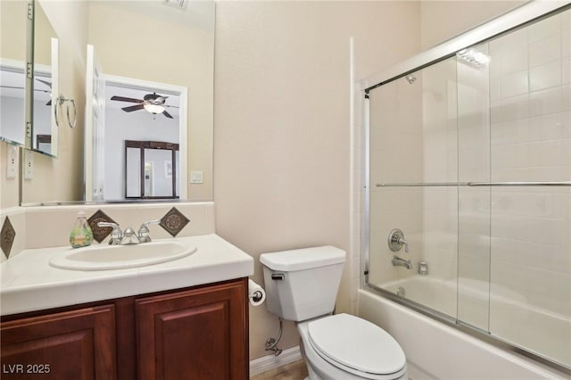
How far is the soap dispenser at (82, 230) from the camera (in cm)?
111.5
